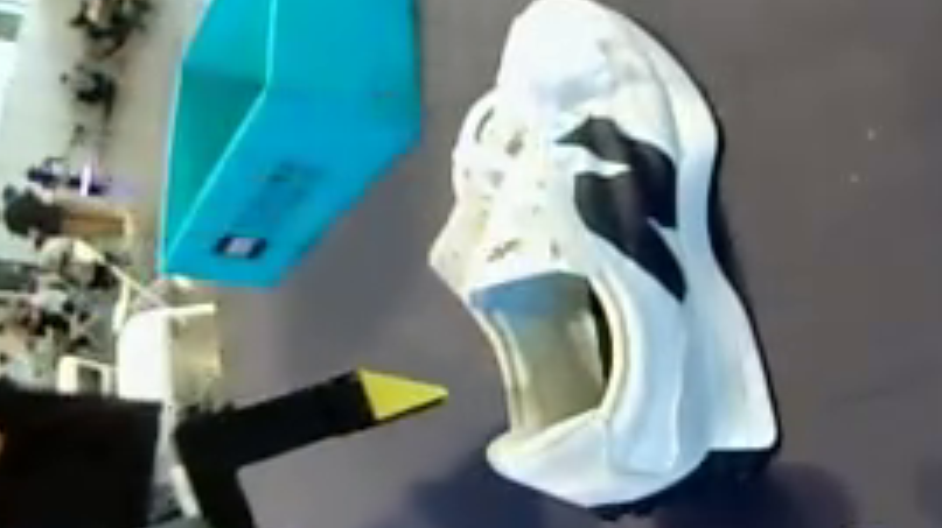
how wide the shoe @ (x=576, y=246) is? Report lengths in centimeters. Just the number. 12.6
